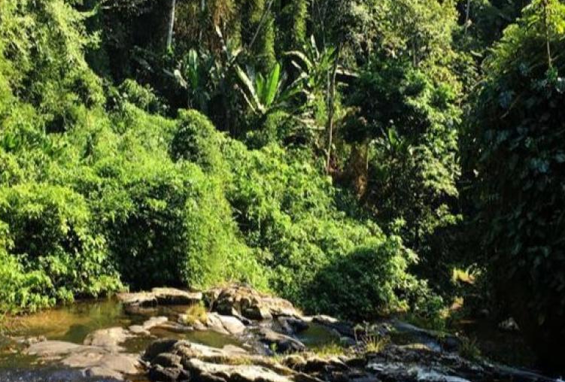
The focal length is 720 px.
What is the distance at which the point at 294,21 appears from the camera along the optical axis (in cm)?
2736

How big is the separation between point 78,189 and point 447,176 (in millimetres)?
10768

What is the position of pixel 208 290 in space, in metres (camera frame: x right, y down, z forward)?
(-1.34, 1.79, 12.95)

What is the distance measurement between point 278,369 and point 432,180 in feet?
44.2

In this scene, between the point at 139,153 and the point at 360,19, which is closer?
the point at 139,153

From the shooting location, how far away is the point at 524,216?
9263mm

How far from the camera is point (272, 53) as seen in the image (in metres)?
26.3

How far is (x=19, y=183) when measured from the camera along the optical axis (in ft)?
39.9

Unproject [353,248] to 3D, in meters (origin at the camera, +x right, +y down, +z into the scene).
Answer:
(1.67, 1.36, 17.00)

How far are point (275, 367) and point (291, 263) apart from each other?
28.8ft

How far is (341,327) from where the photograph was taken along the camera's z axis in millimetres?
12127

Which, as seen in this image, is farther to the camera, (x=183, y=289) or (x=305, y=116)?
(x=305, y=116)

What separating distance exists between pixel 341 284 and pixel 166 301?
15.3 ft

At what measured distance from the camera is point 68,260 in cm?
1143

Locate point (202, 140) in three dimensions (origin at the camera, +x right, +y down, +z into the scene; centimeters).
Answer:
(-201, -126, 1820)

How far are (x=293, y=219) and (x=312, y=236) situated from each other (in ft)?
3.35

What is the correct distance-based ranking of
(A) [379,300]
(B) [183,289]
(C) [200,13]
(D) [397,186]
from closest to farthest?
(B) [183,289]
(A) [379,300]
(D) [397,186]
(C) [200,13]

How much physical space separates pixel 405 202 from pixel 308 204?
3.31m

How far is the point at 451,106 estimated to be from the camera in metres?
21.5

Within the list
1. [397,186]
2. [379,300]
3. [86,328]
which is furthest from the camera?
[397,186]

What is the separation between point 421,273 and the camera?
19578mm

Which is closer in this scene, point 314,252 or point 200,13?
point 314,252

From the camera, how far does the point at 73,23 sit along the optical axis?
19134 millimetres
